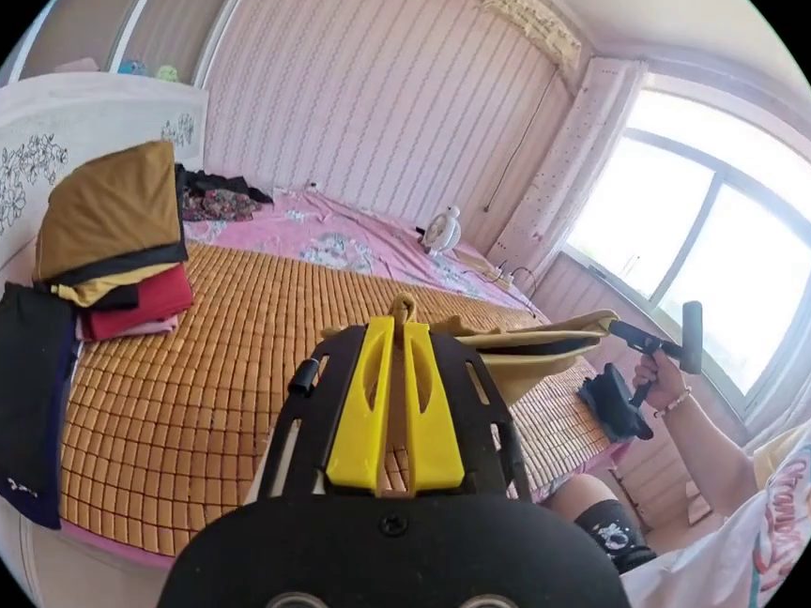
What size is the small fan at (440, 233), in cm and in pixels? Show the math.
Real size ~ 27.5 cm
Edges: (422, 245), (458, 222)
Size in the image = sqrt((458 - 422)**2 + (245 - 222)**2) = 43 px
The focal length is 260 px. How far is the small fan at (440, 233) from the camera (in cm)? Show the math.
Distance = focal length * real size / size in the image = 260 * 27.5 / 43 = 166.3 cm
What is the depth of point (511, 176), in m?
2.233
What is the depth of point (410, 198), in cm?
217.9
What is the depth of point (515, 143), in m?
2.020
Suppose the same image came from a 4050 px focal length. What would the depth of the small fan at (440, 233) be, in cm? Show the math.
Distance = focal length * real size / size in the image = 4050 * 27.5 / 43 = 2590.1 cm
